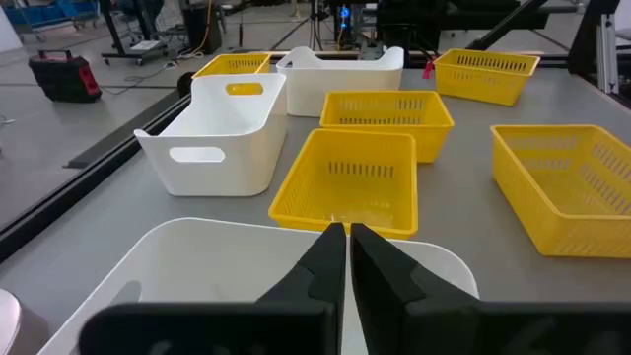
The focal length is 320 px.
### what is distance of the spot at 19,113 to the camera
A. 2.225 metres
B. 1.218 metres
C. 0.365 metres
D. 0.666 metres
A.

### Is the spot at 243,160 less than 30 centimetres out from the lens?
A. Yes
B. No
B.

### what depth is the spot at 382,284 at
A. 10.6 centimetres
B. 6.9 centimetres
B.

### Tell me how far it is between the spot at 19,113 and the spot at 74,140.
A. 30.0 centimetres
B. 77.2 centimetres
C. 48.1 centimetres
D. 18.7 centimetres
B.

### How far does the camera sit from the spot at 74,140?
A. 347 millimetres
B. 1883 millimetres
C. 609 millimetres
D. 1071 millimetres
B.

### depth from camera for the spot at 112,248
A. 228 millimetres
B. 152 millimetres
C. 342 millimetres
C.

